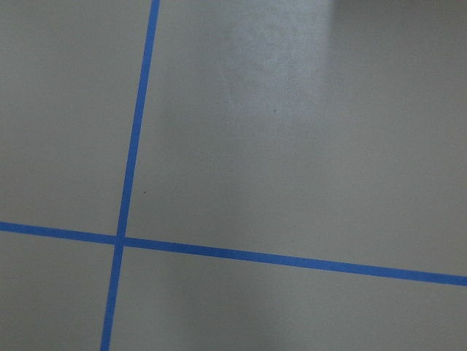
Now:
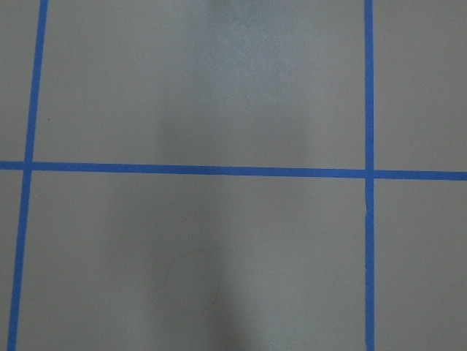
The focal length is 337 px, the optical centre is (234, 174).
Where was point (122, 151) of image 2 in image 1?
[219, 233]
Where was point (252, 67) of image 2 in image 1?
[364, 155]
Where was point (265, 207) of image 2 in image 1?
[369, 308]
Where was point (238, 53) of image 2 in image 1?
[350, 138]
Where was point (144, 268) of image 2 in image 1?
out of view
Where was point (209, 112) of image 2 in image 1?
[315, 200]
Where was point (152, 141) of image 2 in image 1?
[251, 226]
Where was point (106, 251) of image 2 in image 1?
[196, 340]
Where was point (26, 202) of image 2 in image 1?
[116, 279]
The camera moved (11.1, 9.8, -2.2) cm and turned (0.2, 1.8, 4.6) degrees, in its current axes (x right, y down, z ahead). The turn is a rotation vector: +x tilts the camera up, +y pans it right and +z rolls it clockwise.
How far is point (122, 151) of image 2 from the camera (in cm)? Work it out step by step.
Same point in image 1: (219, 233)
Lens distortion: small
Corrected for the turn = (219, 233) rotated by (-0.2, -1.8, -4.6) degrees = (213, 236)
Shift in x = 213 - 122 = 91 px
Pixels from centre = 213 - 234 = -21 px
Depth = (focal length · move right - pixels from centre · move ahead) / shift = (337 · 11.1 - (-21) · (-2.2)) / 91 = (3740.7 - 46.2) / 91 = 3694.5 / 91 = 40.6 cm
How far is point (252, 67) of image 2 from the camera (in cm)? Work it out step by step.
Same point in image 1: (364, 155)
Lens distortion: small
Corrected for the turn = (364, 155) rotated by (-0.2, -1.8, -4.6) degrees = (350, 147)
Shift in x = 350 - 252 = 98 px
Pixels from centre = 350 - 234 = 116 px
Depth = (focal length · move right - pixels from centre · move ahead) / shift = (337 · 11.1 - 116 · (-2.2)) / 98 = (3740.7 - (-255.2)) / 98 = 3995.9 / 98 = 40.8 cm
